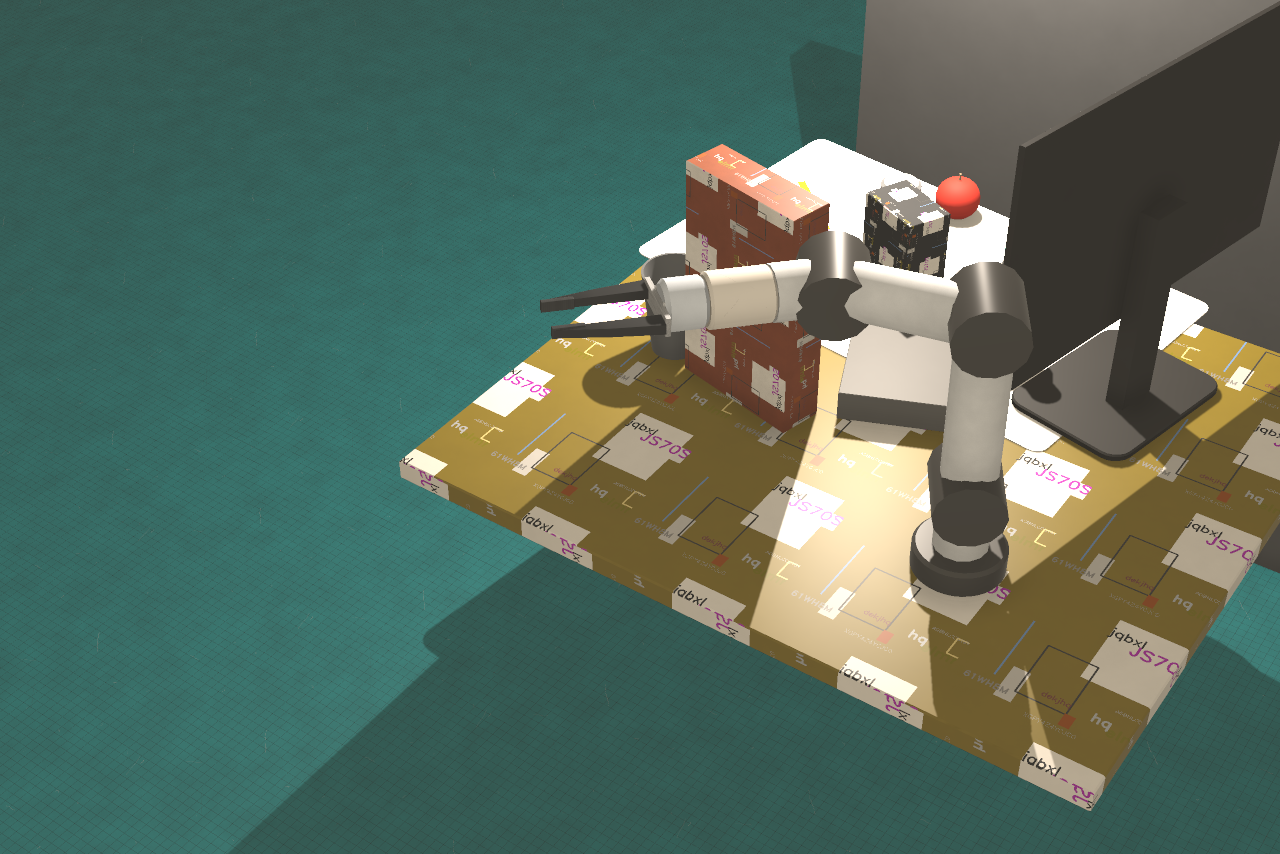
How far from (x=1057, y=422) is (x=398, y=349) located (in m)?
1.521

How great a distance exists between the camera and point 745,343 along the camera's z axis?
223.0 centimetres

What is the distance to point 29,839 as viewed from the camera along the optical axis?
2.565m

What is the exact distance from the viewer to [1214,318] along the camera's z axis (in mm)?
2772

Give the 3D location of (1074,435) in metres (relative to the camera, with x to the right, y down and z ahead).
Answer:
(0.515, 0.010, 2.225)

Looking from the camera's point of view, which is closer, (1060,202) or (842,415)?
(1060,202)

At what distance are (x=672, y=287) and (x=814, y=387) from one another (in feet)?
1.314

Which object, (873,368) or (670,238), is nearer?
(873,368)

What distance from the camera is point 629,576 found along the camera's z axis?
2073 mm

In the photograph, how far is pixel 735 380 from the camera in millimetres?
2280

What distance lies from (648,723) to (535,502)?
670 millimetres

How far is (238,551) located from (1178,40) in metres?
1.624

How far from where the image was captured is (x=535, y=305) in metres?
3.535

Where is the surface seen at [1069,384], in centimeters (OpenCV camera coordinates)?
(52.7, -5.2, 230.2)

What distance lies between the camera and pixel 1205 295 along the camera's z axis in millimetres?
2760

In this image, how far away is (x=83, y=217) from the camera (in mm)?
3789
